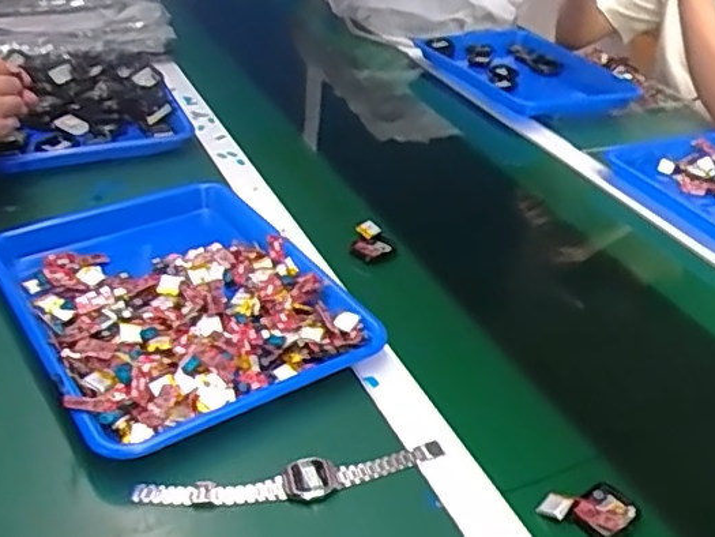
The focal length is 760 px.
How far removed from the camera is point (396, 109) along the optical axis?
1427 mm

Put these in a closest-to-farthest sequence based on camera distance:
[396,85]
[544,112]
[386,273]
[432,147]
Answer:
[386,273] → [544,112] → [396,85] → [432,147]

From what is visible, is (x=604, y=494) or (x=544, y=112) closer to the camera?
(x=604, y=494)

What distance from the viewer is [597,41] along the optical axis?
1345 millimetres

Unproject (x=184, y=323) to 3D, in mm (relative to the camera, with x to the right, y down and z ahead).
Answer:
(-144, 46, 641)

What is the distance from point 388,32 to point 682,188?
670mm

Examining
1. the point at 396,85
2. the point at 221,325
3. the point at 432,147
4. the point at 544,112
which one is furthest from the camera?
the point at 432,147

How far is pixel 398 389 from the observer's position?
2.002ft

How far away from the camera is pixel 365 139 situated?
5.760 ft

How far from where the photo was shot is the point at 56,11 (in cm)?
107.7

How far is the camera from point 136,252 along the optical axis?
786mm

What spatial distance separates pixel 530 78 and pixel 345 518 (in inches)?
34.83

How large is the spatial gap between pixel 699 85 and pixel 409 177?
2.788ft

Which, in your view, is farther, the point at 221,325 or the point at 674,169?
the point at 674,169

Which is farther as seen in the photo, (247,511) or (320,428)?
(320,428)

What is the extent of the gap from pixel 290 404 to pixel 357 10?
93.0 centimetres

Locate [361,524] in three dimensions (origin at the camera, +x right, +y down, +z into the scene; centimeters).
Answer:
(0.3, 17.1, 51.1)

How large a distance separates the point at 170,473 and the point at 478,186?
1.343 metres

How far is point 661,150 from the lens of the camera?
96.7 centimetres

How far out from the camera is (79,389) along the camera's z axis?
564mm

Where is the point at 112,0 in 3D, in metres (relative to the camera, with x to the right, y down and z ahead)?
(-0.345, -0.377, 1.087)

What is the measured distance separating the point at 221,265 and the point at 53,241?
0.566 feet

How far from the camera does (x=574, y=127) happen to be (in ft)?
3.682
